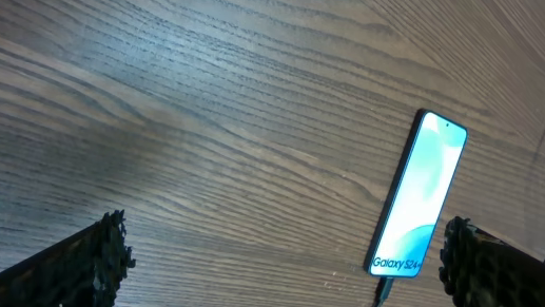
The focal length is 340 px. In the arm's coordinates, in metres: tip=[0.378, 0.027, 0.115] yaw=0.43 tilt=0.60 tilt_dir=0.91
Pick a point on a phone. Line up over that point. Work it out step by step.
Phone: pixel (436, 141)
Going straight down, the gripper lands at: (175, 139)
Offset right in the picture ≈ 0.232 m
Offset up in the picture ≈ -0.029 m
Picture right, in the arm's axes = (cos(yaw), sin(yaw)) = (cos(0.43), sin(0.43)) = (0.909, 0.417)
Picture up, in the arm's axes = (-sin(yaw), cos(yaw)) = (-0.417, 0.909)
Move = offset right × picture right + offset up × picture up = 0.232 × (0.909, 0.417) + (-0.029) × (-0.417, 0.909) = (0.223, 0.070) m
Goal = tip + move = (0.378, 0.027) + (0.223, 0.070) = (0.601, 0.097) m
Length of the move = √(0.223² + 0.070²) = 0.234 m
Lined up to begin with (within 0.02 m)? 0.234 ≥ 0.02, so no
